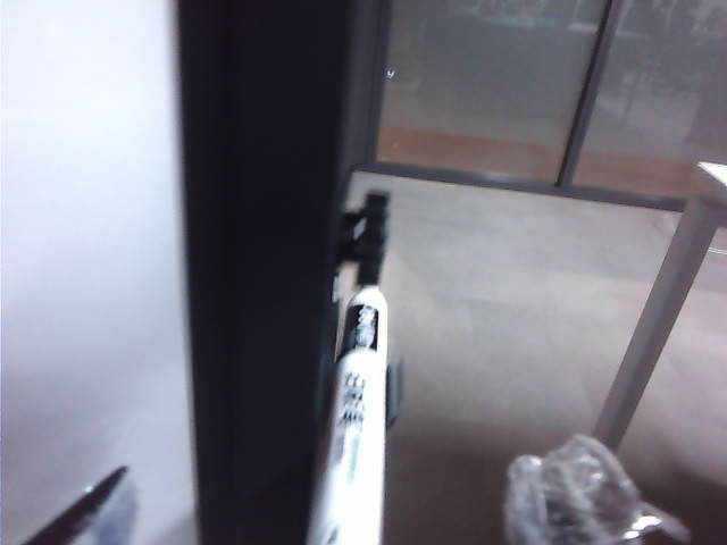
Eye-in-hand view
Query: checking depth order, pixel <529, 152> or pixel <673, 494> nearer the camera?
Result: Pixel <673, 494>
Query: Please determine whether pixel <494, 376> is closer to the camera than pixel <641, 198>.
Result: Yes
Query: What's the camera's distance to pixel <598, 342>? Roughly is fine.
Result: About 1.6 m
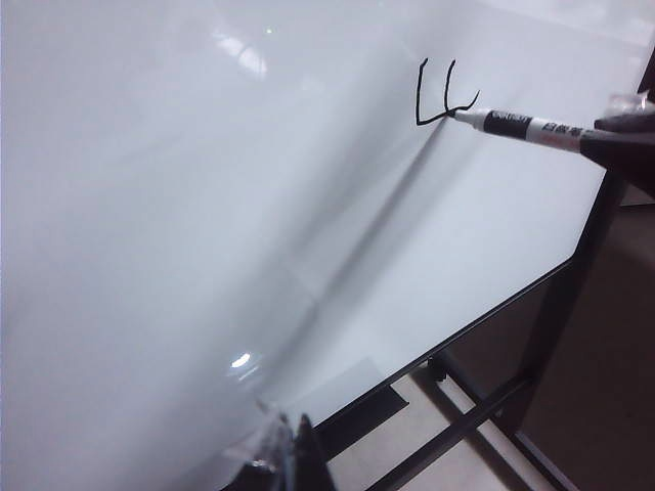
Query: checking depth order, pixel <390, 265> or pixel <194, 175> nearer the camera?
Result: Pixel <194, 175>
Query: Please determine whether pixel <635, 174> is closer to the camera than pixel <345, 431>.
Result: Yes
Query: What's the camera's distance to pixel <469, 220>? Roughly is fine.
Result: About 0.4 m
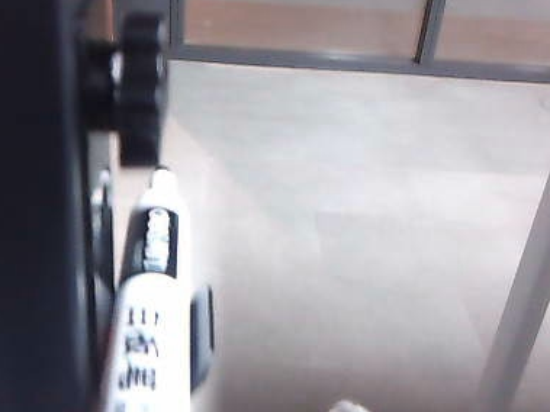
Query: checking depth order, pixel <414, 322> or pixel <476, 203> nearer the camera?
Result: Pixel <414, 322>
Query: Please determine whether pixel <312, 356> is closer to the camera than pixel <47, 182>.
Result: No
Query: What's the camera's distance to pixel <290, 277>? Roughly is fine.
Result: About 1.5 m
